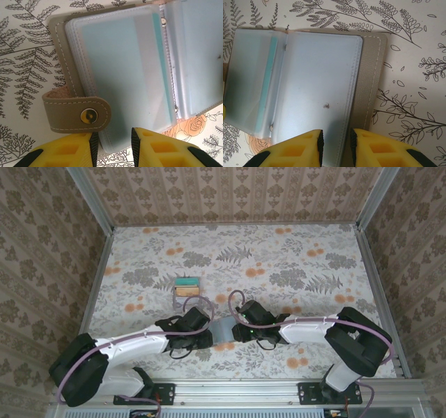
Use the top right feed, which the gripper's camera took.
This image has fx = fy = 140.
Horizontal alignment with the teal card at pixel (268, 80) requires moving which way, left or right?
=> left
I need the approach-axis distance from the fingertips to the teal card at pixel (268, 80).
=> 3.8 cm
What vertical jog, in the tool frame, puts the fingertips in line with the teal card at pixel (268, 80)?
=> up: 2.4 cm
